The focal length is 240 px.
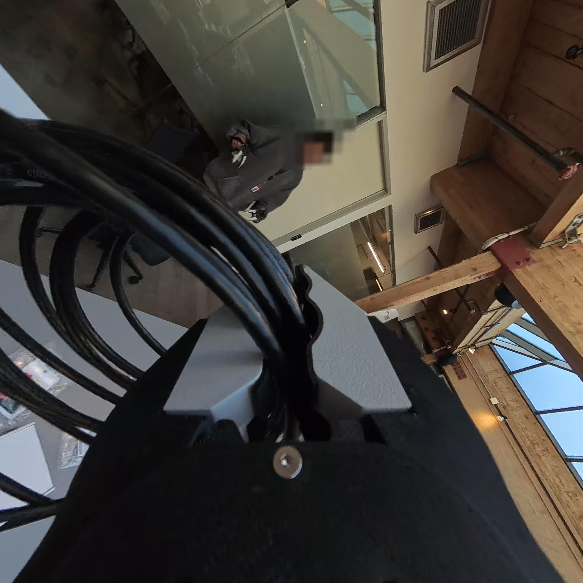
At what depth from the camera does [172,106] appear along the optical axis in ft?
10.115

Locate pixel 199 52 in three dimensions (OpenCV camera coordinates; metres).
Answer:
(-0.634, -1.639, 1.676)

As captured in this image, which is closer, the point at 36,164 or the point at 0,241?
the point at 36,164

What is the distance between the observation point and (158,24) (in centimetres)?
153.2

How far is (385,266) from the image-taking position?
15.253ft

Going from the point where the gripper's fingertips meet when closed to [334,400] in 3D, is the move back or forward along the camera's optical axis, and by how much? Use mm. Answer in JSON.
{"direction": "back", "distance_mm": 85}

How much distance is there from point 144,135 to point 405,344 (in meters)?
3.728

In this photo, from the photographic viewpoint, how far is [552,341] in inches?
79.37

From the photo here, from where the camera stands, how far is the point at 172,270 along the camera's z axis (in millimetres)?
2453

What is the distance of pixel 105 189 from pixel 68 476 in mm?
899

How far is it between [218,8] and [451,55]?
1765mm

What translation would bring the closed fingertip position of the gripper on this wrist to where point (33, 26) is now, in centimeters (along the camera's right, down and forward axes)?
(-208.3, -213.3, 182.6)

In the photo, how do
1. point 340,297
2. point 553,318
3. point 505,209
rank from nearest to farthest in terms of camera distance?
point 340,297
point 553,318
point 505,209

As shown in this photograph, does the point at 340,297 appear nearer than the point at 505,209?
Yes

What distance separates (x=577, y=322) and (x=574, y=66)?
180.6 cm

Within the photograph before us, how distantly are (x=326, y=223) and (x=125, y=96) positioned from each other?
2722 mm

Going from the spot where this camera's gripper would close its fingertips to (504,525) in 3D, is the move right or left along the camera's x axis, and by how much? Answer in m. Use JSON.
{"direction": "right", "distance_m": 0.041}

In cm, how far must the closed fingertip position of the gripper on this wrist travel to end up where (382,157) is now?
311.7

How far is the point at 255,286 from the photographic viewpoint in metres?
0.081

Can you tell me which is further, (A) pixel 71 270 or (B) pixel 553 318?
(B) pixel 553 318

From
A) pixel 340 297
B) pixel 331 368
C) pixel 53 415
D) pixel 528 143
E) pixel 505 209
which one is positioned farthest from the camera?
pixel 505 209

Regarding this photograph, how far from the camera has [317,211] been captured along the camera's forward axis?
314.7cm

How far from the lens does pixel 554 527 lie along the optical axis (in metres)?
4.317

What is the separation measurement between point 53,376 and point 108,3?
4.074 metres

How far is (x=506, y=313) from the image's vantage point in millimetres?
3822

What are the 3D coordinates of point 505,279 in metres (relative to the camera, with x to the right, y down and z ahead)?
(2.022, -0.116, 2.316)

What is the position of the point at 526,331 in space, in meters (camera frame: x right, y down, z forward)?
(4.567, 0.771, 4.762)
